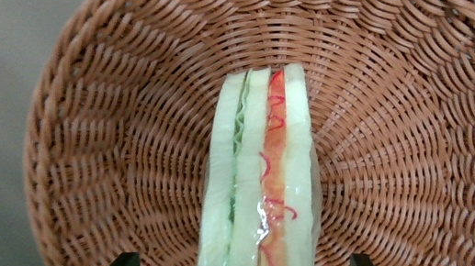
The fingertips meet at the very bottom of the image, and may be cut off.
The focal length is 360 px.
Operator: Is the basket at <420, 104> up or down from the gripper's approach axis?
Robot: Up
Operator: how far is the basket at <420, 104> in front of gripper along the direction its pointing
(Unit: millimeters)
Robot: 69 mm
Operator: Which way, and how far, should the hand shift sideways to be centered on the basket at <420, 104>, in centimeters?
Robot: Right: 10.3 cm
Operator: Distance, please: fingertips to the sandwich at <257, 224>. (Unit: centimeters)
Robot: 1.9 cm
